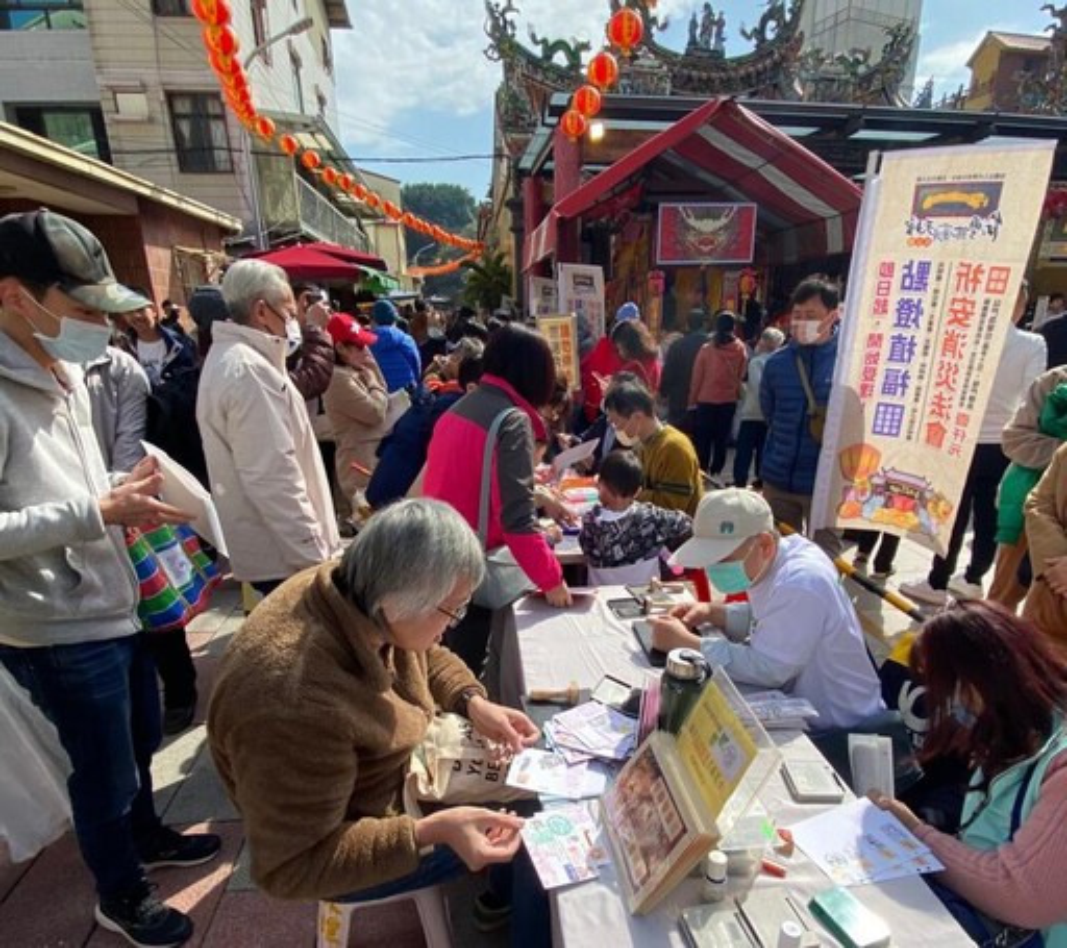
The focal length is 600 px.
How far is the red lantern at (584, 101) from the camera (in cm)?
586.7
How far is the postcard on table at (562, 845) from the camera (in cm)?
133.2
